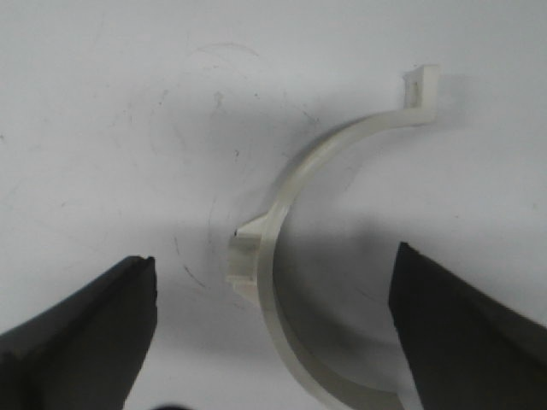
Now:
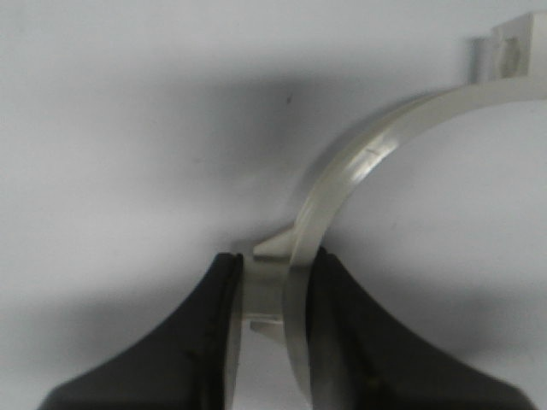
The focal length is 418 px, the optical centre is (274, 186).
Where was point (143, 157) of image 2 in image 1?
out of view
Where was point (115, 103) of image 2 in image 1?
out of view
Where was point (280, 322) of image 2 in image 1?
moved
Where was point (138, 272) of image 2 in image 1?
out of view
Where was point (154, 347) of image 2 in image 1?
on the gripper
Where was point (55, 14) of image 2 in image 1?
out of view
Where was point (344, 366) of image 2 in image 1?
on the gripper
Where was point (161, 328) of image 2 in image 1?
on the gripper
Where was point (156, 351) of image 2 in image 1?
on the gripper
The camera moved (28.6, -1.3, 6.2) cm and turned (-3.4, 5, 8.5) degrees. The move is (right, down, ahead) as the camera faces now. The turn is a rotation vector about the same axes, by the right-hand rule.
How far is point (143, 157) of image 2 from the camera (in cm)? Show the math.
Same point in image 1: out of view, so can't triangulate
Depth ≈ 13.0 cm
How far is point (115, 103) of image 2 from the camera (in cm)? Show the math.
Same point in image 1: out of view, so can't triangulate
Depth ≈ 12.8 cm
